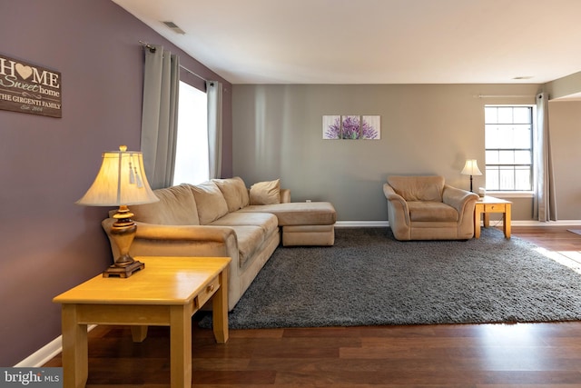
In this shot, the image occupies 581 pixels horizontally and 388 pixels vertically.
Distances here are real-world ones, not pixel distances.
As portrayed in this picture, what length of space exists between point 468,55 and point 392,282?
2.90 meters

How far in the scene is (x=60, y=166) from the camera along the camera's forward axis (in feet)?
6.93

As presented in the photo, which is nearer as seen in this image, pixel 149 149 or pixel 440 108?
pixel 149 149

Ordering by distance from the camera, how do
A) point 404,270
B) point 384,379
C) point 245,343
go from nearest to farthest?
point 384,379 < point 245,343 < point 404,270

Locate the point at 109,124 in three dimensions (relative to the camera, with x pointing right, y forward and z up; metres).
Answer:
(-1.38, 2.60, 0.53)

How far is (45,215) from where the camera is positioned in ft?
6.59

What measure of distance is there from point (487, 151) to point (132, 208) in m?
5.69

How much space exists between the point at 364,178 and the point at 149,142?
12.0ft

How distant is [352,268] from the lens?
11.6ft

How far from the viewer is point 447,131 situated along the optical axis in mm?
5637

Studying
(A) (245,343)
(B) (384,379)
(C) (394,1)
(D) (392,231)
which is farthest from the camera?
(D) (392,231)

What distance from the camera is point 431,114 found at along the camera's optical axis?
5625 mm

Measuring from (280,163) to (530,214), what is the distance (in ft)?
14.2

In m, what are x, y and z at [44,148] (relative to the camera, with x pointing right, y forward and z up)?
(-1.45, 2.00, 0.27)

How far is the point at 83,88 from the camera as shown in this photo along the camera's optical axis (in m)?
2.32

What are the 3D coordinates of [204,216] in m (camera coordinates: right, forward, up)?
(-0.90, 3.55, -0.24)

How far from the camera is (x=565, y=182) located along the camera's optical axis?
221 inches

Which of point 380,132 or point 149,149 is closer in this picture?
point 149,149

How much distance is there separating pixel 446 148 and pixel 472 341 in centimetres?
417

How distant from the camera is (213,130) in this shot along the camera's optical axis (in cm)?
472

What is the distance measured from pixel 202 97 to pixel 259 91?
1.30 metres

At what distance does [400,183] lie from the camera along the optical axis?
5.39 m

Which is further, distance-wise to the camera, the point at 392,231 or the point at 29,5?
the point at 392,231
